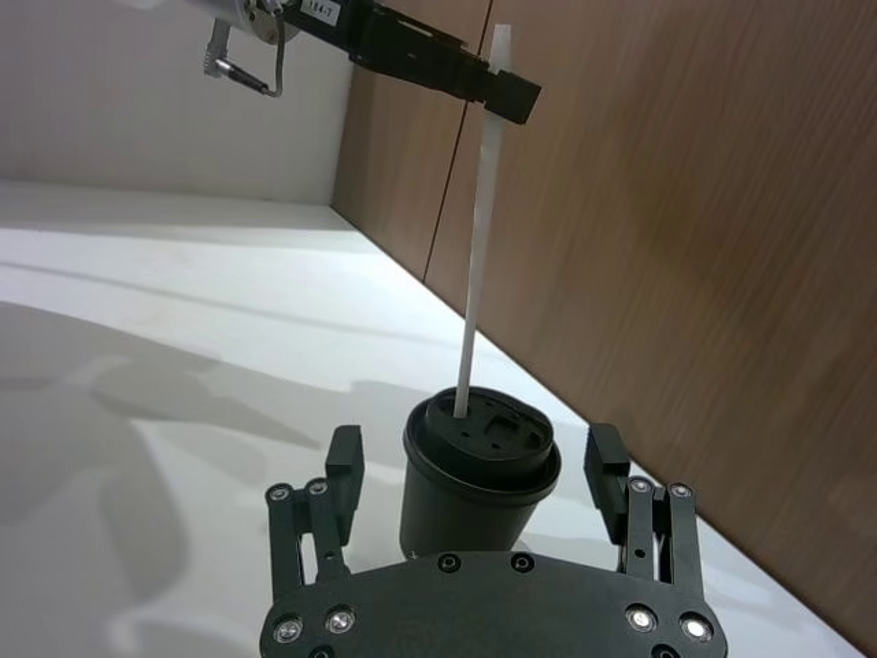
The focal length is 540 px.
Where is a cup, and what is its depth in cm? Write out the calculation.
Pixel: (480, 473)
Edges: (406, 471), (556, 477)
Span in pixels = √((556 - 406)² + (477 - 471)²) = 150 px
Actual span ≈ 8.0 cm
Depth = focal length × actual span / span in pixels = 540 × 8.0 / 150 = 28.8 cm
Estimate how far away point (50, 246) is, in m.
0.611
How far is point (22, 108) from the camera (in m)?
0.738
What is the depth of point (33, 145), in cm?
76.4
